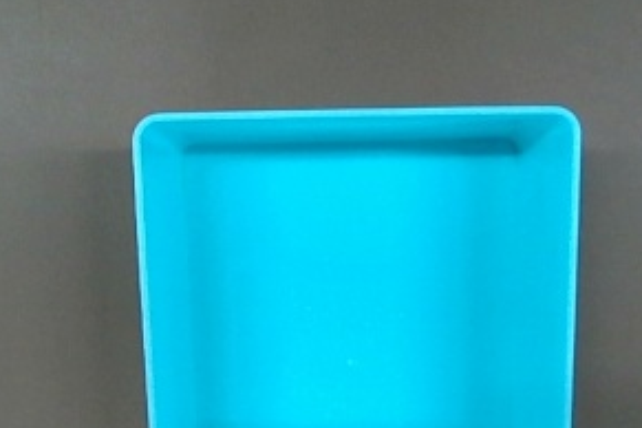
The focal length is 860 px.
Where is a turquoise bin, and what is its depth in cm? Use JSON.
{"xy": [358, 274], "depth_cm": 56.2}
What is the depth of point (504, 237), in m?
0.558
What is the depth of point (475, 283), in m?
0.563
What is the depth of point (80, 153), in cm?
55.5
